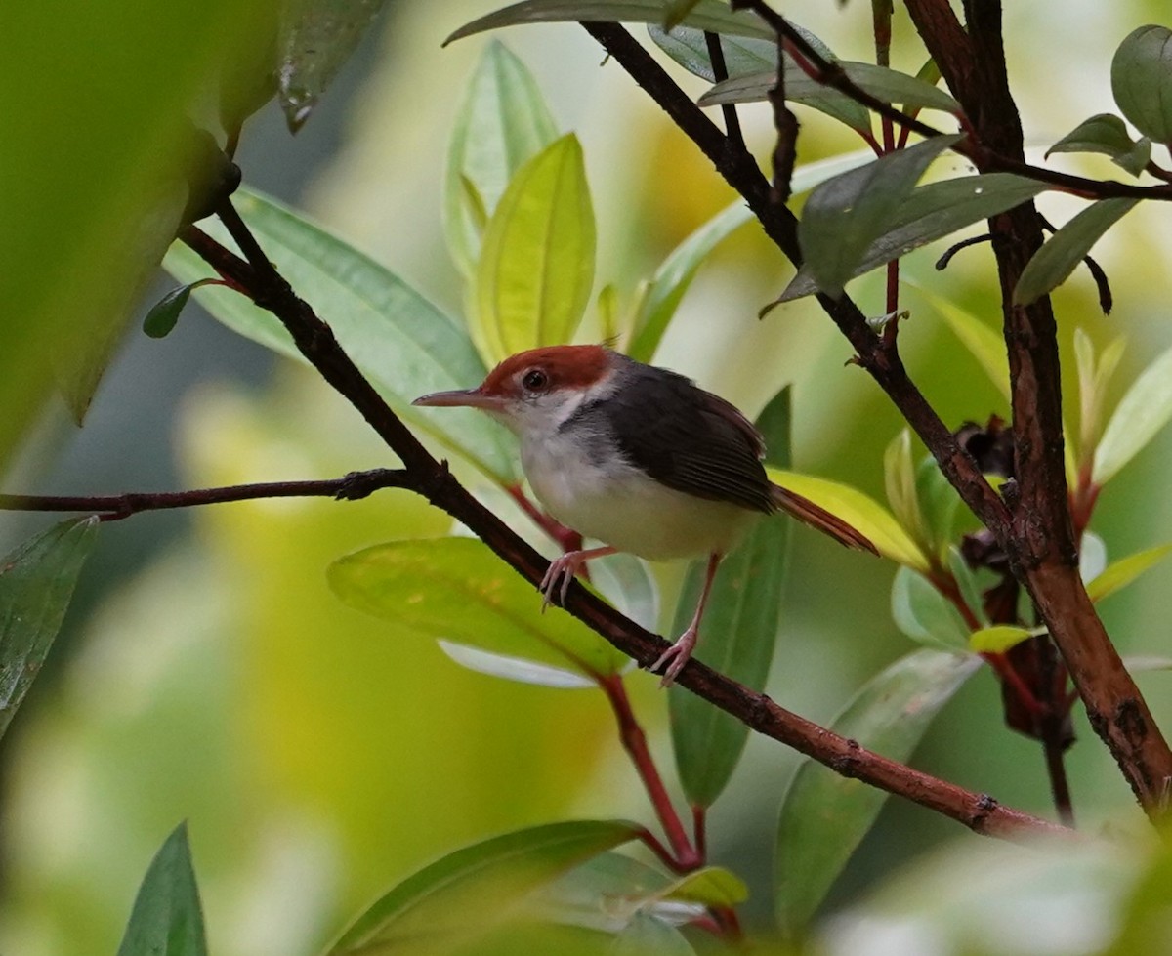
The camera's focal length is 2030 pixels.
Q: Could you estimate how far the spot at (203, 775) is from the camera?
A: 66.8 cm
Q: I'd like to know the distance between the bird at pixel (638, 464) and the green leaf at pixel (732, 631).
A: 7.5 cm
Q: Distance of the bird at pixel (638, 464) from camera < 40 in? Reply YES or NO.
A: YES
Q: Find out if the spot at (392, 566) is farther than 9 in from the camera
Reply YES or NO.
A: YES
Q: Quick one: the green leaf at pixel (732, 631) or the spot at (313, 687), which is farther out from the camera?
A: The spot at (313, 687)
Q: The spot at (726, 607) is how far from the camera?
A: 45.8 cm
